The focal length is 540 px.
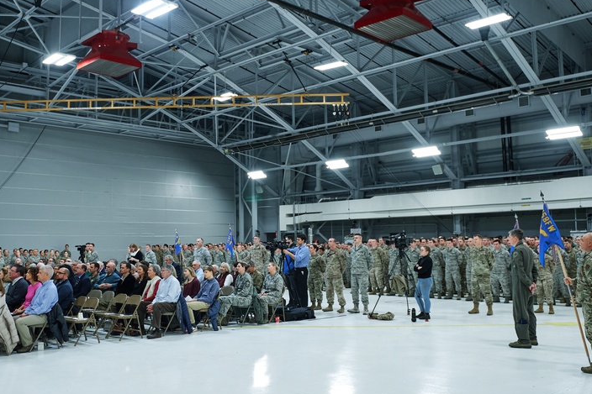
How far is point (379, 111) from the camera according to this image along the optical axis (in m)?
24.6

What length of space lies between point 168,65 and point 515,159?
45.4ft

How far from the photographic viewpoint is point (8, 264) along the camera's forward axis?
1741 centimetres

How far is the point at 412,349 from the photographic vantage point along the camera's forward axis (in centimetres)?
806

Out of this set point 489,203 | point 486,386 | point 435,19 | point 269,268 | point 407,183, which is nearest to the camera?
point 486,386

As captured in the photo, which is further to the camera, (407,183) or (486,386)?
(407,183)

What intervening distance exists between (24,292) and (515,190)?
1598 centimetres

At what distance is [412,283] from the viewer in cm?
1725

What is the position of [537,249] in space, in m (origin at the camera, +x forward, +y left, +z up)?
(14.31, -6.15, -1.33)

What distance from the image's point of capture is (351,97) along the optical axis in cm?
2364

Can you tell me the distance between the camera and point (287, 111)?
24530 mm

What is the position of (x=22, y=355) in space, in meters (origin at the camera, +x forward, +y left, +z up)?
(7.58, 3.96, -2.30)

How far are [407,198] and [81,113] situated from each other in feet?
44.6

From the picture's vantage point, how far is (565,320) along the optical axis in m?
11.2

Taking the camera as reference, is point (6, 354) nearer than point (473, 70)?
Yes

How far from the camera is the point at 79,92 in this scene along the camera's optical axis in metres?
21.6

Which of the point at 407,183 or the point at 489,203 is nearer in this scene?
the point at 489,203

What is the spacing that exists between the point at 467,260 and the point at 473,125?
29.2 ft

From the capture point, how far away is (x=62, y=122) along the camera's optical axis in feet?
68.6

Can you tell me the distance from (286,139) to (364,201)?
4228 millimetres

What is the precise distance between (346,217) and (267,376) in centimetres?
1748

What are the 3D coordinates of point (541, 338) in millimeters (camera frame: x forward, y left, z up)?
(8909, -3883, -2251)

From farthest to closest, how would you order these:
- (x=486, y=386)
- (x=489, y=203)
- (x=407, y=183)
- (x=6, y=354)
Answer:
(x=407, y=183)
(x=489, y=203)
(x=6, y=354)
(x=486, y=386)
